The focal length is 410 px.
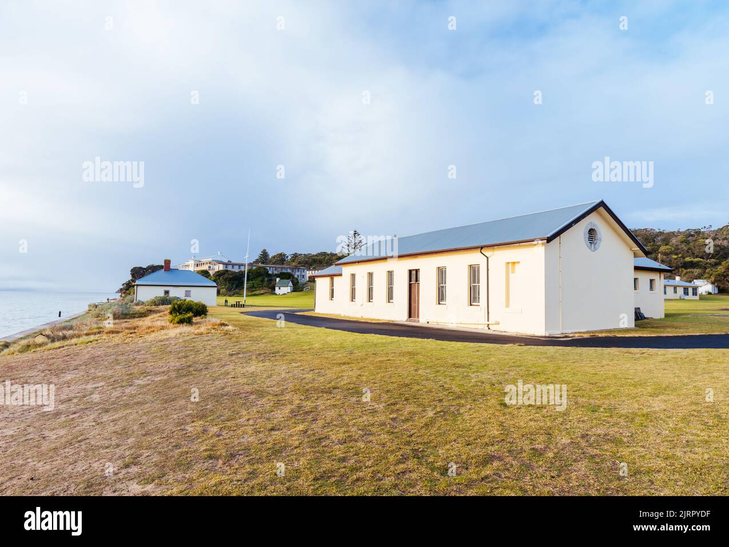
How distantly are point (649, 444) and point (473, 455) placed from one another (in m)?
2.03

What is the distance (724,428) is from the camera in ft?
16.2

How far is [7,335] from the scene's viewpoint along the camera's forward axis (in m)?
25.9

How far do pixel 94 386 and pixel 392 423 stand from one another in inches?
274

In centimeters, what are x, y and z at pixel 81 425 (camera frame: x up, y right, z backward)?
(-233, -432, -629)

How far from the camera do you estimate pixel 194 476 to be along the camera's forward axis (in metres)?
4.09

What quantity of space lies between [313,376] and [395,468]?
4.16 metres

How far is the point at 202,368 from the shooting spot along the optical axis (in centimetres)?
936

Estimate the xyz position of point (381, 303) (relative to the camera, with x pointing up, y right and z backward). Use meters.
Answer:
(-1.87, 1.07, -25.40)

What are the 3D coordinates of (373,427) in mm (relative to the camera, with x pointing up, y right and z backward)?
(-1975, 118, -5253)

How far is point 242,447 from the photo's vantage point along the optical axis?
477cm

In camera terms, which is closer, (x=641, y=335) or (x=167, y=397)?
(x=167, y=397)

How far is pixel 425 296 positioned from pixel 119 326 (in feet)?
48.5

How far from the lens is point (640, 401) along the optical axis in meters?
6.04

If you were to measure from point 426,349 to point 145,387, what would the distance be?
6.64 m

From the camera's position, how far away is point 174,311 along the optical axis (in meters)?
18.3

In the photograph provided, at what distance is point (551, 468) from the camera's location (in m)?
4.02

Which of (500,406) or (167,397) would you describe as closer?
(500,406)

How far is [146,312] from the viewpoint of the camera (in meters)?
28.8

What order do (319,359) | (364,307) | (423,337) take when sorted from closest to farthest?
1. (319,359)
2. (423,337)
3. (364,307)

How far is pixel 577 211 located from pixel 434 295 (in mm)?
7657
